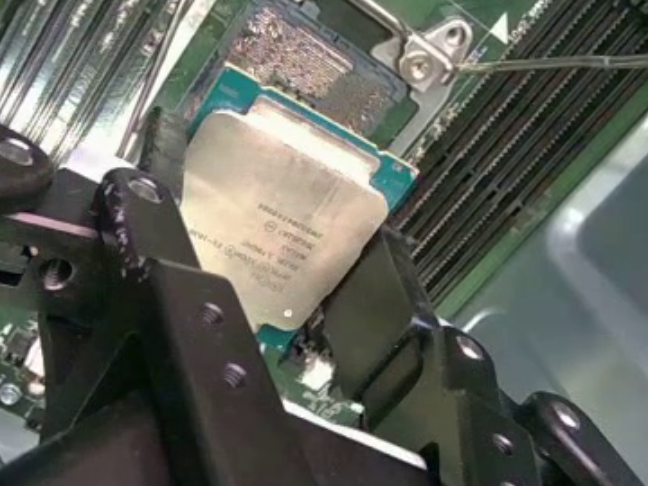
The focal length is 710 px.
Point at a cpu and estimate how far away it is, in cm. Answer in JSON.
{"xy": [288, 215], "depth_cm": 14.3}
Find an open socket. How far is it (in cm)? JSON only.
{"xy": [332, 65], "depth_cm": 20.1}
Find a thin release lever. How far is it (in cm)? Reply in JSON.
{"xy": [585, 56], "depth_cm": 20.0}
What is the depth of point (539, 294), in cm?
21.7
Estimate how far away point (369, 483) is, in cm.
8.3
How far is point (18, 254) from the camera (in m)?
0.102
